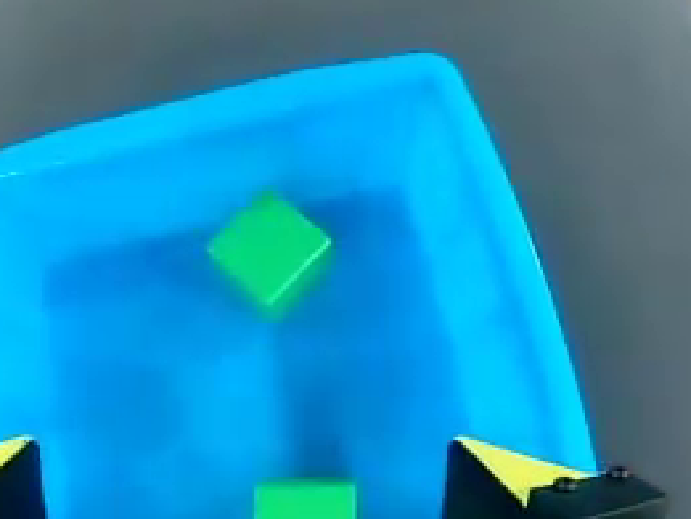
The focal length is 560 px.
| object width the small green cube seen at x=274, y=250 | 33 mm |
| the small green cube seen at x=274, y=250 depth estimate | 179 mm |
